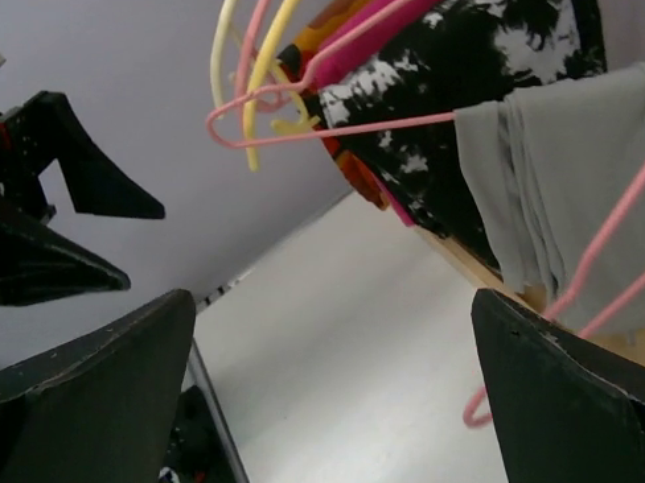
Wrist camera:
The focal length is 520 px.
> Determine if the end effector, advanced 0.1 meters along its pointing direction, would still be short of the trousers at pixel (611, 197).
Yes.
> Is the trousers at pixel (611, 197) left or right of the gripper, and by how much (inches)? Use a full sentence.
The lateral offset of the trousers at pixel (611, 197) from the gripper fingertips is 7.3 inches to the right.
